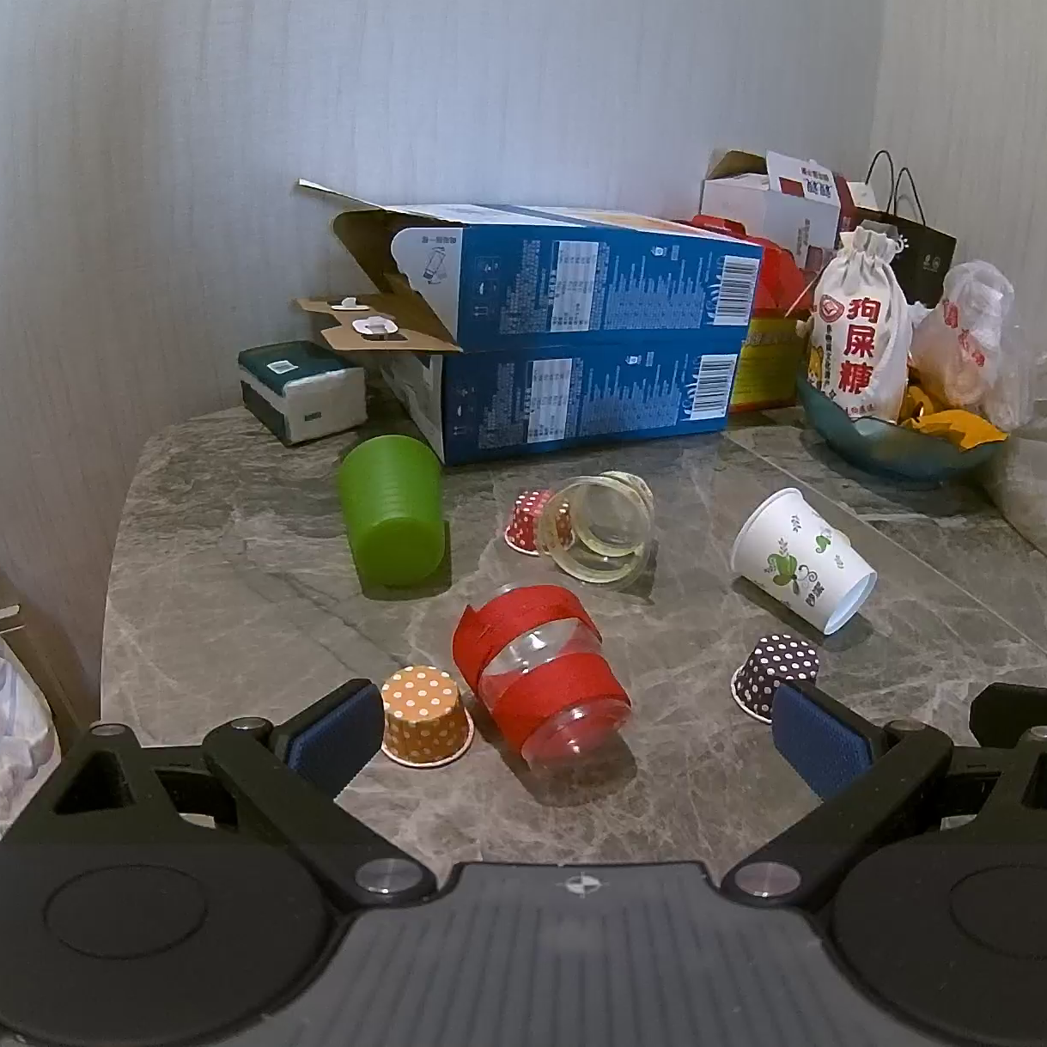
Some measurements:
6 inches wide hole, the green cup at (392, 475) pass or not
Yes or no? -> Yes.
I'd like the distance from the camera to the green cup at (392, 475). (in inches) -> 15.3
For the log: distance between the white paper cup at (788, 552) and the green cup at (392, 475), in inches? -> 9.9
